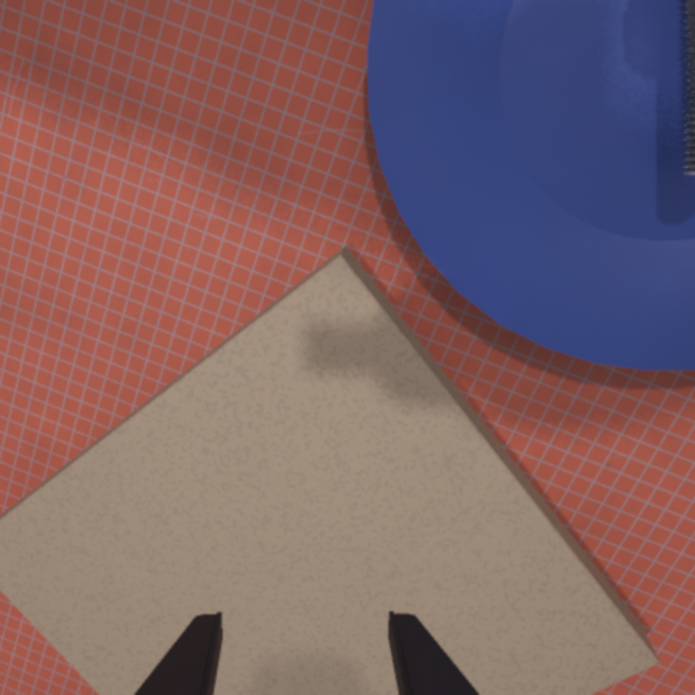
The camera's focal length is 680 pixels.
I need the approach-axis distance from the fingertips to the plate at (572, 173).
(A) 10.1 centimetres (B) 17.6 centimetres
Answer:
B
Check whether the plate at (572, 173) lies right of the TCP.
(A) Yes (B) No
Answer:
A
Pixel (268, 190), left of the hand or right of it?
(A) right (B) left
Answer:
B
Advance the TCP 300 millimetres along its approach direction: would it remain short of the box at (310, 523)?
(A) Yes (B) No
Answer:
B
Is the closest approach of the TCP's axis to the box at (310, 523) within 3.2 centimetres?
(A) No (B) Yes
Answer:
A
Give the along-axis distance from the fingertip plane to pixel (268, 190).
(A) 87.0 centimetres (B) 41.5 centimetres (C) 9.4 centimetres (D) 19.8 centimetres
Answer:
D
